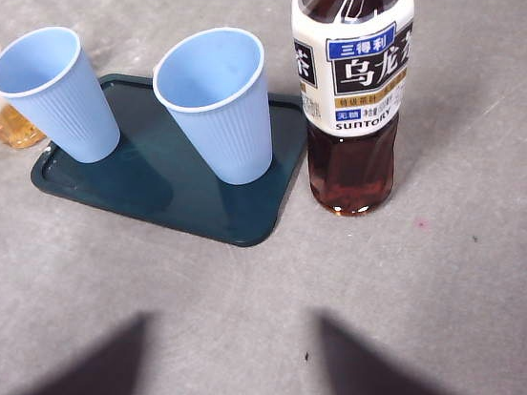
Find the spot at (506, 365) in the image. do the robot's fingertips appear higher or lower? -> higher
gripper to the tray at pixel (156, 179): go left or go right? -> left
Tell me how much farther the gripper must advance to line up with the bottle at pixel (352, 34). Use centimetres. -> 12.1 cm
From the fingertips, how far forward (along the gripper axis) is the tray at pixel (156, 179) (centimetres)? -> 29.3 cm
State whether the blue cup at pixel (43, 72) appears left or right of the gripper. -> left
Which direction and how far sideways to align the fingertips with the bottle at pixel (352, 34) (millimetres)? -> 58 mm to the right
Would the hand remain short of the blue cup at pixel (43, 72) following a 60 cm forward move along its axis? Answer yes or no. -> no
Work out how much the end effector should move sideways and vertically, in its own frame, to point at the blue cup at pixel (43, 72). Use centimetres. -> 17.5 cm to the left, 5.3 cm up
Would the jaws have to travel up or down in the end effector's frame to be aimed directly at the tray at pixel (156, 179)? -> down
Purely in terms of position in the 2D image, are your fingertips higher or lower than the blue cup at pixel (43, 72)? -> lower
